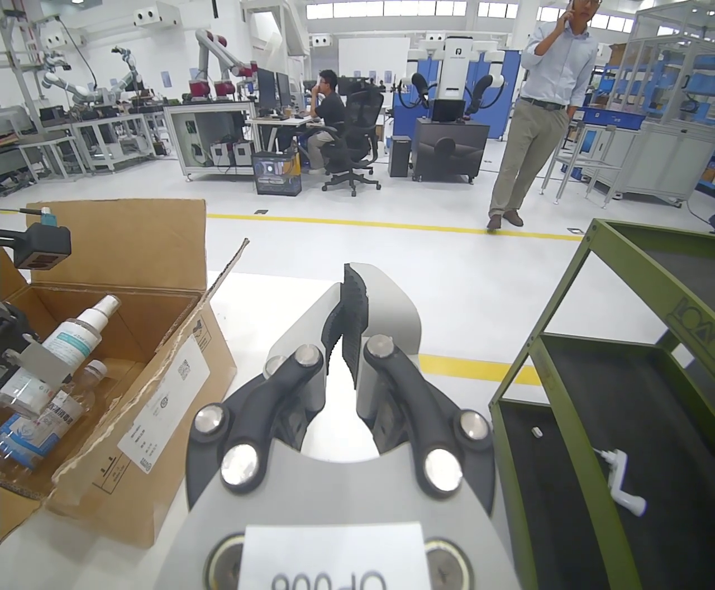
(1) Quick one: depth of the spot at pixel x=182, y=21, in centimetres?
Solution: 482.1 centimetres
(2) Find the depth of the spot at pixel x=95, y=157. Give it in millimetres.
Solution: 3695 millimetres
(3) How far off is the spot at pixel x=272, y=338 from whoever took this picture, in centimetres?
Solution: 49.8 centimetres
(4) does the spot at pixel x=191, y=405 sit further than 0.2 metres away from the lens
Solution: Yes
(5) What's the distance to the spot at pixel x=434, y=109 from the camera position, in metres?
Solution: 2.968 metres
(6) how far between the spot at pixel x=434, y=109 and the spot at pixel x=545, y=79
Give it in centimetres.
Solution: 154.4 centimetres
